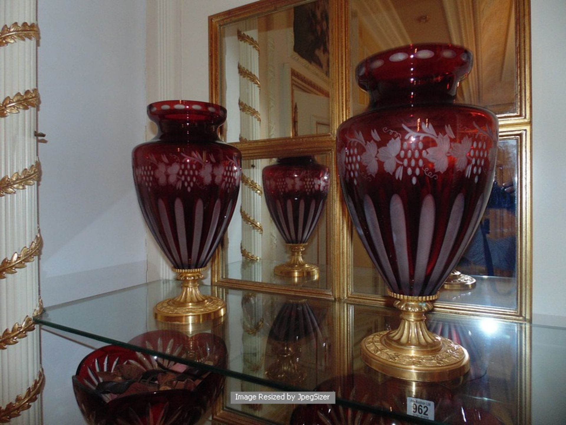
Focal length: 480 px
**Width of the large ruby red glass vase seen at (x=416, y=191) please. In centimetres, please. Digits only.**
19.5

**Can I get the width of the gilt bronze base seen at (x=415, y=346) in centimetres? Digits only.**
14.7

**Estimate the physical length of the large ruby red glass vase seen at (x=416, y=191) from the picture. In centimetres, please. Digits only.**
44.5

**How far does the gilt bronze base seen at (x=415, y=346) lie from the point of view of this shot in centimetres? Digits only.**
68.3

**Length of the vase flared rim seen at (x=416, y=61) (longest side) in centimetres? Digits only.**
15.4

